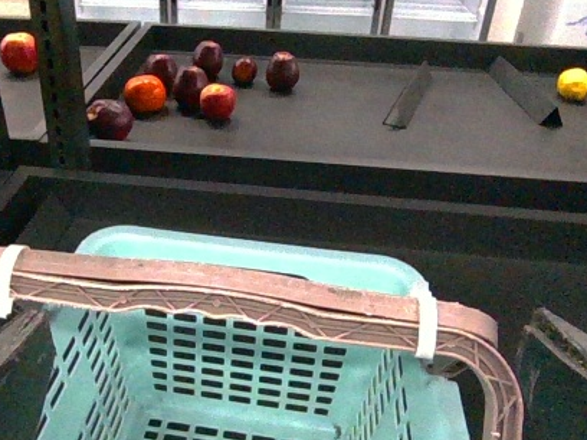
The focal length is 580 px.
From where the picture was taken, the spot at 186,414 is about 56 centimetres away.
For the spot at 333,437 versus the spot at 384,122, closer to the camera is the spot at 333,437.
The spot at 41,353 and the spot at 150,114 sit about 116 centimetres from each other.
